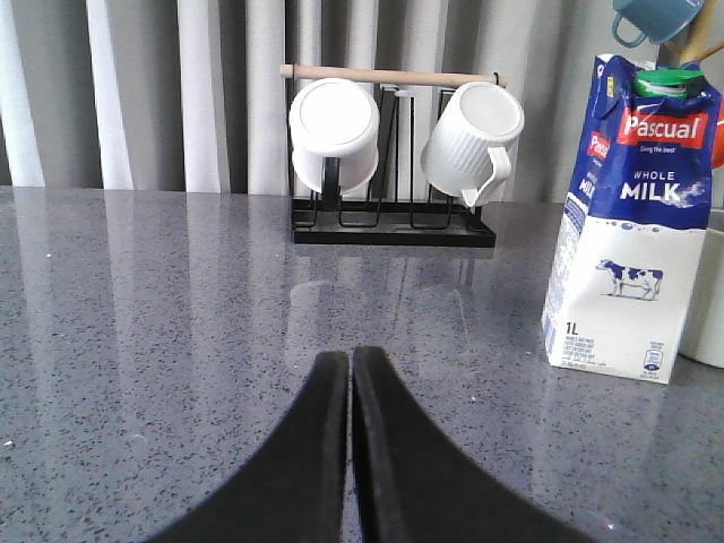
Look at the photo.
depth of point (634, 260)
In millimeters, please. 335 millimeters or so.
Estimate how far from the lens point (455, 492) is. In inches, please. Looks like 2.6 inches.
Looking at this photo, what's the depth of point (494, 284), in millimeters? 510 millimeters.
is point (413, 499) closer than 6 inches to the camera yes
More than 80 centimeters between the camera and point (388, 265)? no
